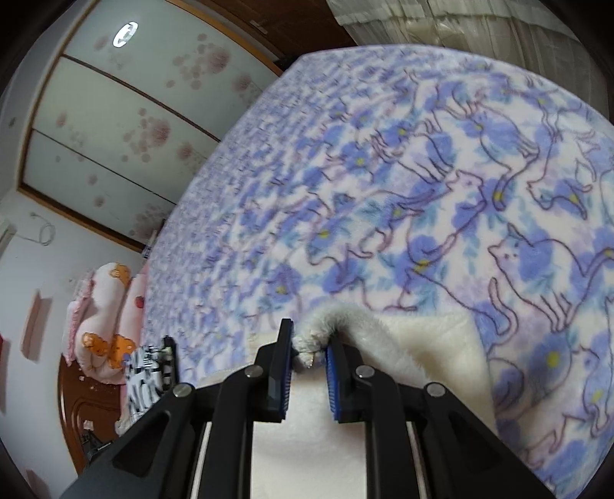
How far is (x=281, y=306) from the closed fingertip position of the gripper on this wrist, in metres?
0.184

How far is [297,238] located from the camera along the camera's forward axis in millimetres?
335

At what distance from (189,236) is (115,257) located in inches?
66.28

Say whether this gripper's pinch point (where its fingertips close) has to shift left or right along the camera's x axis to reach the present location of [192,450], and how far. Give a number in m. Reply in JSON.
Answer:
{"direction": "left", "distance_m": 0.035}

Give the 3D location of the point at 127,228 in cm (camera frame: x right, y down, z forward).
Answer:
(-180.1, -35.2, 182.3)

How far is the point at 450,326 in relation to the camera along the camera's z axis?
6.41 inches

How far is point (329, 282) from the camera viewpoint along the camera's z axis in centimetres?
27.4

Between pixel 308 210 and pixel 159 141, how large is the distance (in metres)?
1.810

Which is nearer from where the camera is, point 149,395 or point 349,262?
point 349,262

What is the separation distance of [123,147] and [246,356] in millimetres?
2008

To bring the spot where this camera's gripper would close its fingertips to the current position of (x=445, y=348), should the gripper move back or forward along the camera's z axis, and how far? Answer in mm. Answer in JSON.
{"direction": "forward", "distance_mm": 30}

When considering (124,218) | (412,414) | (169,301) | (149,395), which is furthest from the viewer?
(124,218)

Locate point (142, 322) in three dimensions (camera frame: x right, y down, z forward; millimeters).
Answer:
(-840, 297, 952)

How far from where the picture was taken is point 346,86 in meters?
0.420

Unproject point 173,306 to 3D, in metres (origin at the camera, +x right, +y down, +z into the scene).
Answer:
(-0.440, 0.140, 0.669)

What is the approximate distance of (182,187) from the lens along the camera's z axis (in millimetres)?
1767

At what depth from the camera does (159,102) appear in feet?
3.851

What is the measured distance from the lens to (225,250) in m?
0.506

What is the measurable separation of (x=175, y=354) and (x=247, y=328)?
34.9 centimetres

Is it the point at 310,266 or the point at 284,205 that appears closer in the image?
the point at 310,266

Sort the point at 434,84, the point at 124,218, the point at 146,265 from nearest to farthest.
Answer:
the point at 434,84
the point at 146,265
the point at 124,218

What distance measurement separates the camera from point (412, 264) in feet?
0.706

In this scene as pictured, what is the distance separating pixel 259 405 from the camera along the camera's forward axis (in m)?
0.066

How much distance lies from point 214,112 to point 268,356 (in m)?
1.917

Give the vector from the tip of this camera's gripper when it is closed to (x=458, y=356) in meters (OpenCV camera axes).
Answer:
(0.119, 0.038, 0.020)

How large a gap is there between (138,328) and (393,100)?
138.5 centimetres

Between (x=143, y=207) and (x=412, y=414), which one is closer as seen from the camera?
(x=412, y=414)
